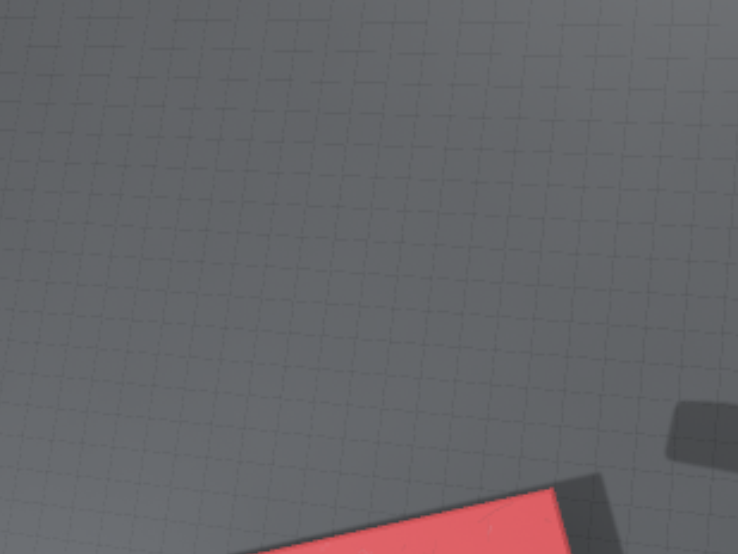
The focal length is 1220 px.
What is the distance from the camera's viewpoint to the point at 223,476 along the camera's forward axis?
35.3 centimetres

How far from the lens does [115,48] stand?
0.394 meters

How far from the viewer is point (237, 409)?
14.07 inches

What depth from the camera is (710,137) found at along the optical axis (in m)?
0.363
